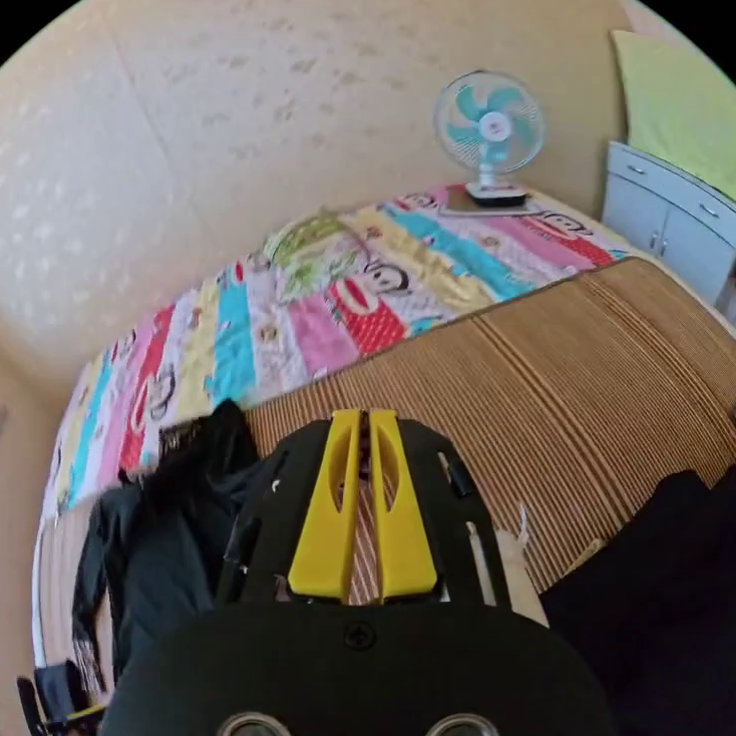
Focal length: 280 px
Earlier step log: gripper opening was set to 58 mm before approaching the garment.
**Question:** Report the depth value at the surface at (506,625).
**Answer:** I'd estimate 3.7 cm.

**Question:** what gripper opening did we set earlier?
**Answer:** 58 mm

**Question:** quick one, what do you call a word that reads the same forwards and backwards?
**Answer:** It's called a palindrome.

**Question:** Compute the depth of the surface at (476,197) in camera coordinates.
**Answer:** The surface at (476,197) sits about 102.8 cm away.

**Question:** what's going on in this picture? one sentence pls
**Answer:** A gripper with yellow fingers is held over a bed with a brown striped mat, a colorful cartoon blanket and black clothes, with a fan and a cabinet at the far end.

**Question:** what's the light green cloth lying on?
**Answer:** the cabinet

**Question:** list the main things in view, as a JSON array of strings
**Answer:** ["table fan", "striped cartoon blanket", "brown striped mat", "black clothing", "cabinet", "green cloth", "patterned wallpaper", "yellow and black gripper"]

**Question:** How much distance separates the camera from the point at (279,329)?
**Answer:** Depth: 80.8 cm.

**Question:** Would the mat at (580,369) be more than 70 cm from the camera in this shot?
**Answer:** no

